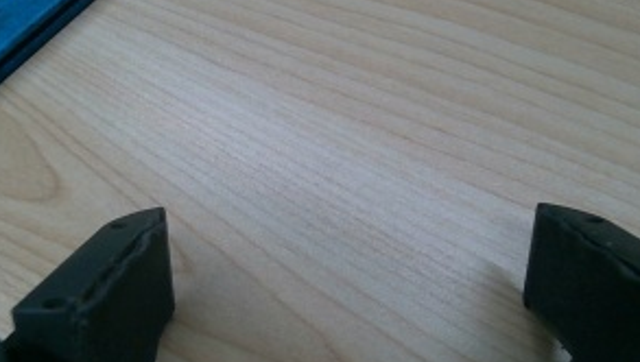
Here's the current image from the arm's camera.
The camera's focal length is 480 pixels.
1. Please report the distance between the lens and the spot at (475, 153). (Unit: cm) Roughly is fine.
13
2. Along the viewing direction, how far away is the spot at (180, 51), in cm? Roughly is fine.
14
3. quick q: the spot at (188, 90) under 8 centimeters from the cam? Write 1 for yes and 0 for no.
0
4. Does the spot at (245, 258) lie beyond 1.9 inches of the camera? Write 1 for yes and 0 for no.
1
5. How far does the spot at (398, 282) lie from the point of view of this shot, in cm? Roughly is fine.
11
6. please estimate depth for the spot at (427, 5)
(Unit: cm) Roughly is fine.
15
